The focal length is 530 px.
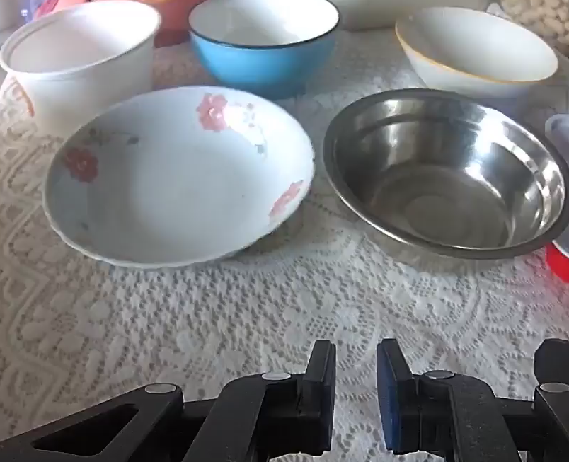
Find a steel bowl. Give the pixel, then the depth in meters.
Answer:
(446, 182), 0.403 meters

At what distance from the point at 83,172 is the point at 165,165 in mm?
64

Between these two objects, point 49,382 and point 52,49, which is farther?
point 52,49

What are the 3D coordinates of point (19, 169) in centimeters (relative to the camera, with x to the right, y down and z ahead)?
(-22.8, -5.1, 41.1)

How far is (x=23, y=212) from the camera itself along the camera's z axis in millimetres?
376

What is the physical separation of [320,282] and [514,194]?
0.169 meters

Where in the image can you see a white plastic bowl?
(82, 61)

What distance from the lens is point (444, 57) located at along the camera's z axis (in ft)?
1.642

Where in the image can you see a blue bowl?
[266, 40]

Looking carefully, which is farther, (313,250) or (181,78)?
(181,78)

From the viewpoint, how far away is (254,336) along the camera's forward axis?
30.8 cm

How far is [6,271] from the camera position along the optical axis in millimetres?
337

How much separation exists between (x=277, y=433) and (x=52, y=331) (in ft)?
0.838

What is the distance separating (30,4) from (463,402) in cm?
59.3

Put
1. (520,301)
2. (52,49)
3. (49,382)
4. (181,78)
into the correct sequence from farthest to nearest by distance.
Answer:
(181,78) > (52,49) > (520,301) > (49,382)

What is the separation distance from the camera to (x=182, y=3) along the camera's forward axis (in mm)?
521

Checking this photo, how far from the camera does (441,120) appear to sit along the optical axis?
39.4 centimetres

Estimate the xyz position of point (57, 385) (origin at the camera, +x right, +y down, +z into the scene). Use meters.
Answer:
(-0.134, 0.089, 0.280)

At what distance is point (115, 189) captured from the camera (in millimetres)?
384

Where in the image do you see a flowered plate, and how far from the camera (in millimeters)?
(177, 175), 396 millimeters

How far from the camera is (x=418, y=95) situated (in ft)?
1.272
